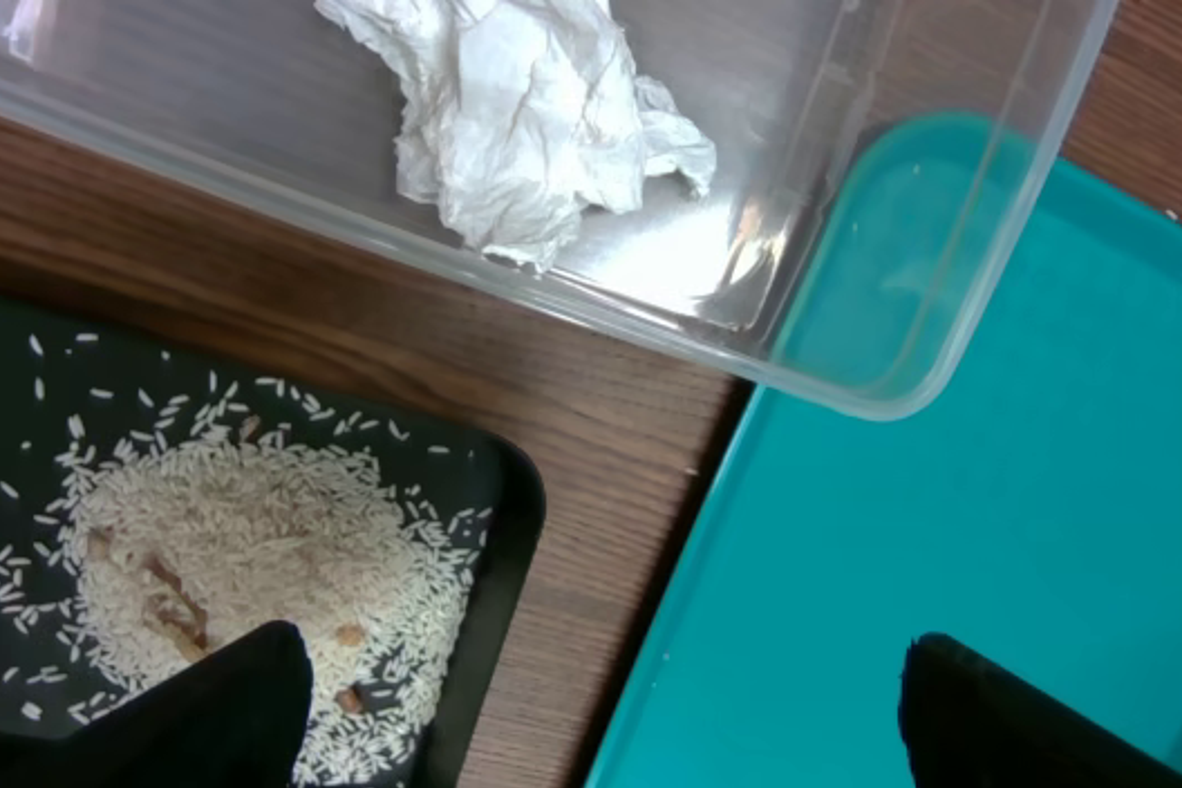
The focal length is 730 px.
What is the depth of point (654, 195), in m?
0.259
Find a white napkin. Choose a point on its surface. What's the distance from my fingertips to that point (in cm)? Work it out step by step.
Where the fingertips would meet: pixel (601, 662), depth ≈ 9.5 cm
White napkin: pixel (540, 126), depth ≈ 21.2 cm
Ahead = object depth - fingertip depth = 21.2 - 9.5 = 11.7 cm
Right of the fingertips ≈ -1.9 cm
Down from the fingertips ≈ -11.5 cm
Distance = √(ahead² + right² + down²) = √(11.7² + (-1.9)² + (-11.5)²) = 16.5 cm
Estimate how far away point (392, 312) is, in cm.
25.2
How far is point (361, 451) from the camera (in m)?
0.254
